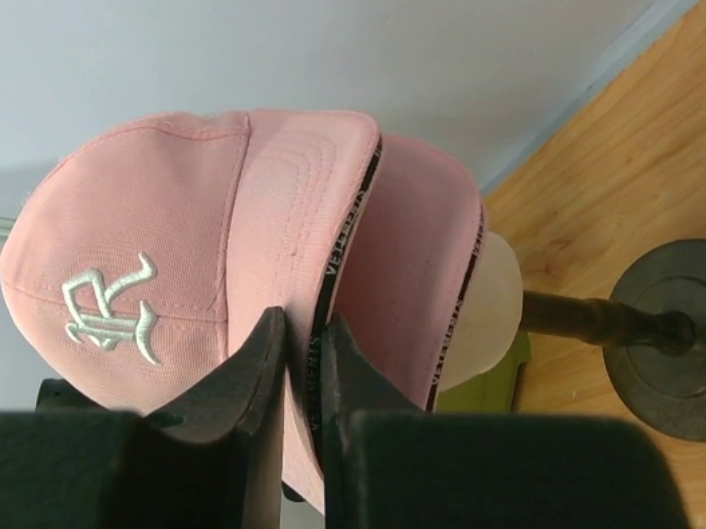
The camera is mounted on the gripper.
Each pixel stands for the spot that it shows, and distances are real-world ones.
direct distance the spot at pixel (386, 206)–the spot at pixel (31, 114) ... 628 mm
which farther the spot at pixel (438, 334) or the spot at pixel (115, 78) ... the spot at pixel (115, 78)
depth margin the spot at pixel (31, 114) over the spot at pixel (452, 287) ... 460 mm
